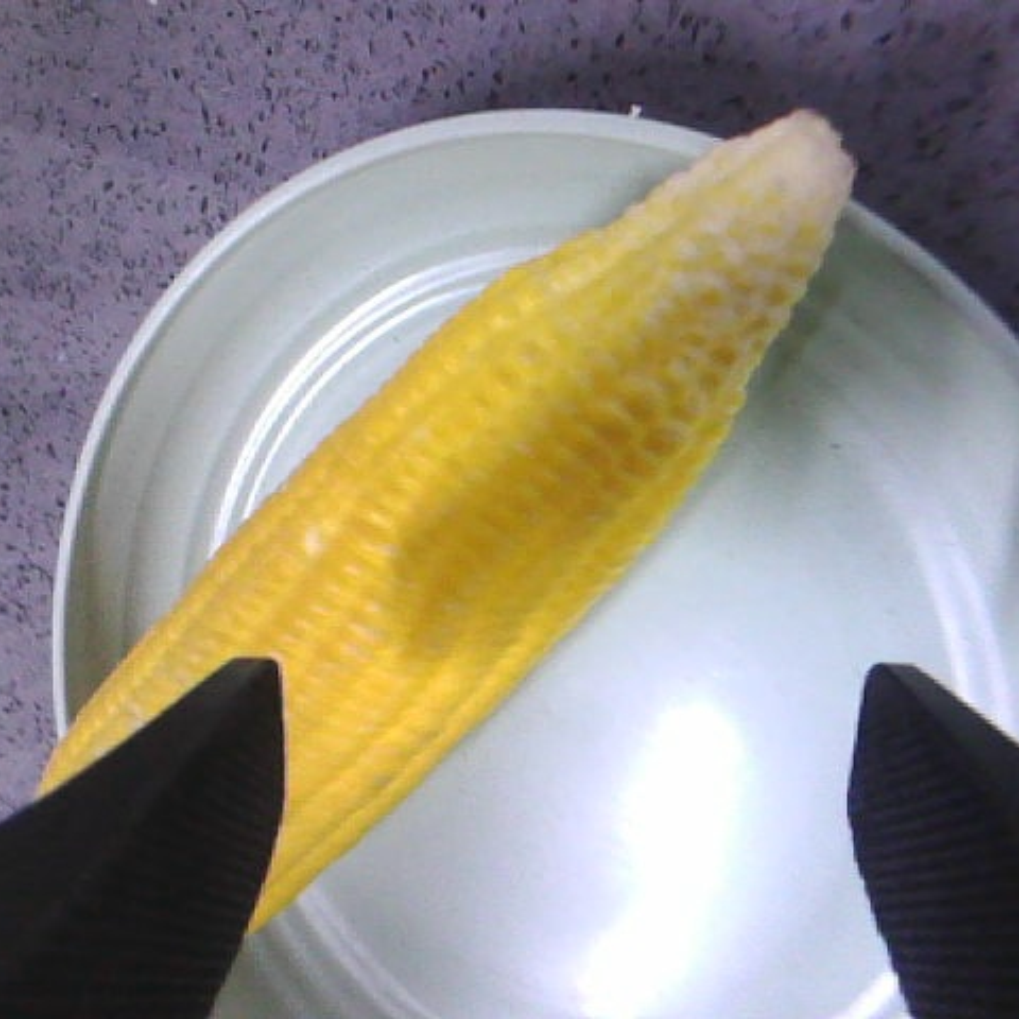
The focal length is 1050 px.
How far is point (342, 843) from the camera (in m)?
0.160
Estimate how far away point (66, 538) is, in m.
0.197
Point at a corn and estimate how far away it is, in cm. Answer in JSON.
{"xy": [453, 529], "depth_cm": 13.2}
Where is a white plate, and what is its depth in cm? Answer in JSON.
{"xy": [627, 850], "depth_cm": 17.2}
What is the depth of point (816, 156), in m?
0.119
